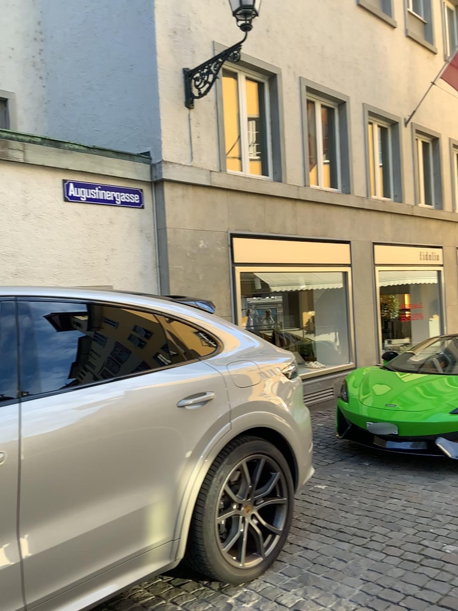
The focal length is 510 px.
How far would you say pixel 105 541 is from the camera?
6.90 feet

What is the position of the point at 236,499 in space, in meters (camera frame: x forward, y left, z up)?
(2.75, -0.04, -1.08)

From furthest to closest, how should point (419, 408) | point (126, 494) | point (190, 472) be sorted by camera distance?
1. point (419, 408)
2. point (190, 472)
3. point (126, 494)

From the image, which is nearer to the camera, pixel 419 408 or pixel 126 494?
pixel 126 494

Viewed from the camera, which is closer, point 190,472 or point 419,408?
point 190,472

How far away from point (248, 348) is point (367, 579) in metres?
1.35

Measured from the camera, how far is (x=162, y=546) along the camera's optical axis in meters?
2.34

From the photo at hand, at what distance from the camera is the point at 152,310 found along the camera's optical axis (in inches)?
107

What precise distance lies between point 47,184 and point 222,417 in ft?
10.4

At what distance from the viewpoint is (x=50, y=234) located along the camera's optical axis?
473 cm

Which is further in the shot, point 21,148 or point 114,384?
point 21,148

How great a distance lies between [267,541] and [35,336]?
5.60ft

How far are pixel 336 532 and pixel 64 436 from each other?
6.58 feet

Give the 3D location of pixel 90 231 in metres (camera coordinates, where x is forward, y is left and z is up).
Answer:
(4.99, 1.35, 0.66)

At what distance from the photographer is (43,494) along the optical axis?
6.36ft

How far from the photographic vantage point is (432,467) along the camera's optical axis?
4.47 m

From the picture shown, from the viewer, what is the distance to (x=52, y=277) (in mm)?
4715

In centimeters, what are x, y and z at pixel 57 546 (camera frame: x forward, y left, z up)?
(195, 65, -95)

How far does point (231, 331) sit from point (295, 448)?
792 millimetres

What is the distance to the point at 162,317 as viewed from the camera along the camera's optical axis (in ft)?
9.07

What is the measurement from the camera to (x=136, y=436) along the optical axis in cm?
225

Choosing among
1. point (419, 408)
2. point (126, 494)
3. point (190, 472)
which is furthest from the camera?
point (419, 408)

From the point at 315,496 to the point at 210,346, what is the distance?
5.69 ft
